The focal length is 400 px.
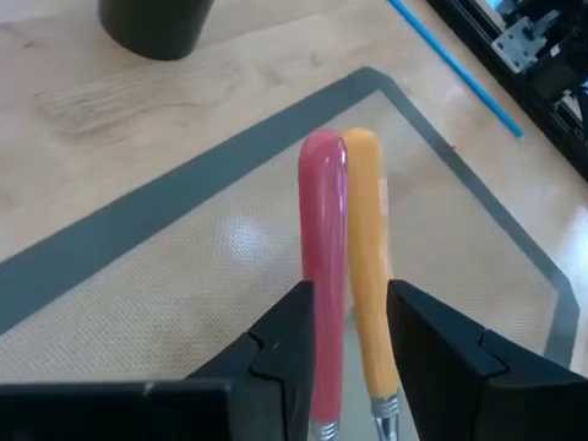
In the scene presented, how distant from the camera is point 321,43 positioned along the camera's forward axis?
0.34 m

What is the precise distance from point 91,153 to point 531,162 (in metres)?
0.43

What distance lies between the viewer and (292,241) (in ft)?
0.77

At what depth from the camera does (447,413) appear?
6.9 centimetres

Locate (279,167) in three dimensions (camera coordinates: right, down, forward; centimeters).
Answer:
(-0.9, -3.4, 25.8)

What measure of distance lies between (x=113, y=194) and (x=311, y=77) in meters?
0.18

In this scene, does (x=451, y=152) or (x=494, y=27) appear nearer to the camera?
(x=451, y=152)

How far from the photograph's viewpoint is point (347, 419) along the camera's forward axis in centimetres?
19.9

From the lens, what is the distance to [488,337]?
7.0 centimetres

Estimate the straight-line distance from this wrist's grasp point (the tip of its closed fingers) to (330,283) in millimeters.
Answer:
12

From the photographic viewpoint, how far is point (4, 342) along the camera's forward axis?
0.15 m

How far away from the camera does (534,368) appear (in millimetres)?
59

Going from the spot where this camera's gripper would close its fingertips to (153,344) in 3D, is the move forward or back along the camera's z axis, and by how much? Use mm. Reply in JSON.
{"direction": "forward", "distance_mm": 68}

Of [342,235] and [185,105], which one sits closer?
[342,235]

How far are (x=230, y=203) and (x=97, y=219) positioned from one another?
0.226 ft

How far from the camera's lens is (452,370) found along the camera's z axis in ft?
0.22

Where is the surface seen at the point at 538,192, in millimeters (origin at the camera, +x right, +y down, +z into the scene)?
(260, -29, 408)

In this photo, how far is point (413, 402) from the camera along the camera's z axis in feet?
0.28

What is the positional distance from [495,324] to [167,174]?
9.84 inches

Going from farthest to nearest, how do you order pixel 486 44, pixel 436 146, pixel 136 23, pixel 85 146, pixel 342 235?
pixel 486 44 → pixel 436 146 → pixel 136 23 → pixel 85 146 → pixel 342 235

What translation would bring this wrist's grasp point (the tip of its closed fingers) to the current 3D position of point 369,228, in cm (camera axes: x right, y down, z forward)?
(0.9, -1.8, 1.9)

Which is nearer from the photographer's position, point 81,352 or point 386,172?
point 81,352

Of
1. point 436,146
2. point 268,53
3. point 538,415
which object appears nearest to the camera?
point 538,415

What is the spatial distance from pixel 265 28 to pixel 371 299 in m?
0.26

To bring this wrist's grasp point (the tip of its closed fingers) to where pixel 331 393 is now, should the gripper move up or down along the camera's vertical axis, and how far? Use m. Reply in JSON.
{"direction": "down", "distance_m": 0.037}

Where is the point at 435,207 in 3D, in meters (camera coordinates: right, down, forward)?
(0.114, -0.010, 0.314)

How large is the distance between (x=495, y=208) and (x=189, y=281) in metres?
0.29
